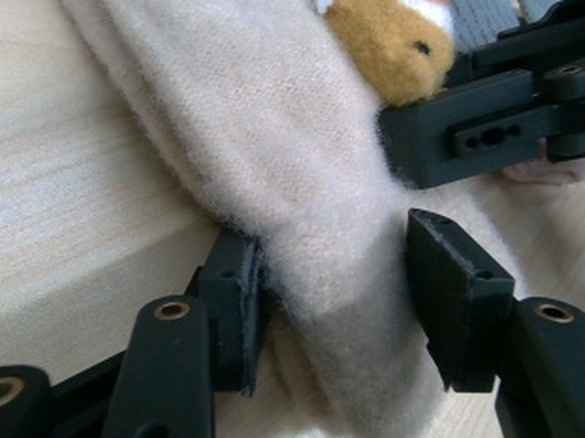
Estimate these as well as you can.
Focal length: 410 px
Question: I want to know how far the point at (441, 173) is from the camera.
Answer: 11.0cm

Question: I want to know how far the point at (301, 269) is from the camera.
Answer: 10.1cm

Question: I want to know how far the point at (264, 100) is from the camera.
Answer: 10.4cm

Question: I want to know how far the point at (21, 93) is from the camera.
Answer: 9.9cm

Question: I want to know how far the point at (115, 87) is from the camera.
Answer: 11.2cm

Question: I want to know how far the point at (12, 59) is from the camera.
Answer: 10.1cm

